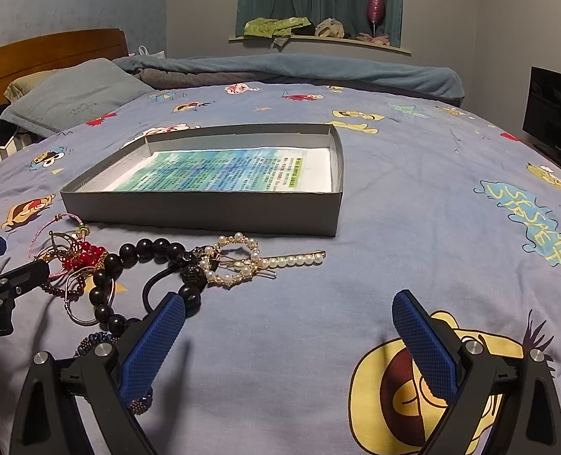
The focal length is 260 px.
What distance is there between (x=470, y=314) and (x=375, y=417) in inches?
3.42

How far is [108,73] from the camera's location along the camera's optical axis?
2.828 feet

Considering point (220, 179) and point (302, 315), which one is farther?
point (220, 179)

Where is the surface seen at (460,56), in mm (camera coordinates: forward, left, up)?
(1544, -1652, 1578)

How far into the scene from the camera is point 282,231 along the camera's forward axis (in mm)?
186

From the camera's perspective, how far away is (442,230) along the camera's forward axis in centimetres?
18.6

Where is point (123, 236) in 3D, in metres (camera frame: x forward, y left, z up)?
(0.198, 0.138, -0.008)

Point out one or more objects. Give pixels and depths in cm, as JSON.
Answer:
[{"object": "pearl hair clips", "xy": [247, 263], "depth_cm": 16.2}, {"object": "black beads", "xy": [142, 252], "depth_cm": 17.1}, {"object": "box", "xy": [205, 211], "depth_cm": 18.5}]

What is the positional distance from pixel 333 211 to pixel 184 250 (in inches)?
4.14

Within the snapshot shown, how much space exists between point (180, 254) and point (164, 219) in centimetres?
5.0

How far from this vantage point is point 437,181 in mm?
261

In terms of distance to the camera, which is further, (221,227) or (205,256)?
(221,227)

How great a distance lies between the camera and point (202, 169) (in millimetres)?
304

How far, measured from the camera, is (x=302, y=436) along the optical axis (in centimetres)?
9.0

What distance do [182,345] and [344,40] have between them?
2441mm

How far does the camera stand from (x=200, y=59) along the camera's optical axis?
1.078 meters

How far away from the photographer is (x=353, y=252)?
0.170m

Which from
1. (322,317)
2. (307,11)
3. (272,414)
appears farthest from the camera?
(307,11)
